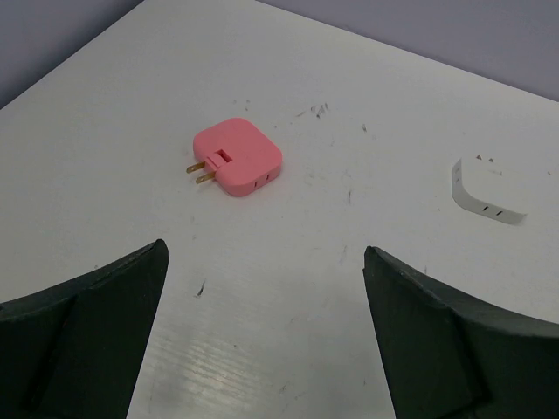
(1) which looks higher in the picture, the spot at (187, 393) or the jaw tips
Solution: In the picture, the jaw tips appear higher than the spot at (187, 393).
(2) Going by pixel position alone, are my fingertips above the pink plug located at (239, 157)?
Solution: No.
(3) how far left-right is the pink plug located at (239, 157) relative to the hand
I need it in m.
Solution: Close to 0.03 m left.
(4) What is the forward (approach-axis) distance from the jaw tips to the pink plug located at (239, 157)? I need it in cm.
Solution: About 13 cm.
